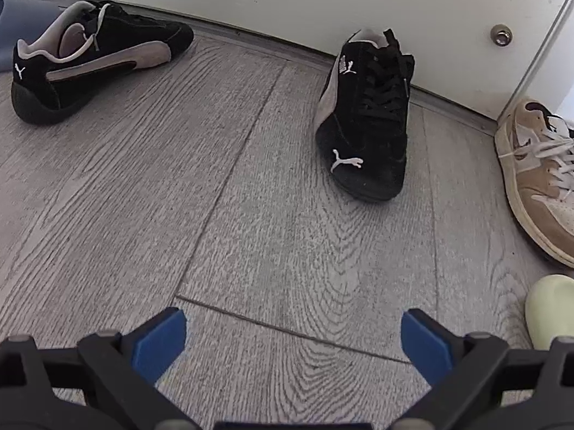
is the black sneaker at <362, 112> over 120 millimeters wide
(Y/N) N
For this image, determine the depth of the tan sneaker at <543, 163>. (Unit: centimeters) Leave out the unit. 40.7
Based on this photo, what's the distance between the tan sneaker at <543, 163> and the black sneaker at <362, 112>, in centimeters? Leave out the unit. 23.1
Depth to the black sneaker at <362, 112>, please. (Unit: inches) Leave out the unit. 14.6
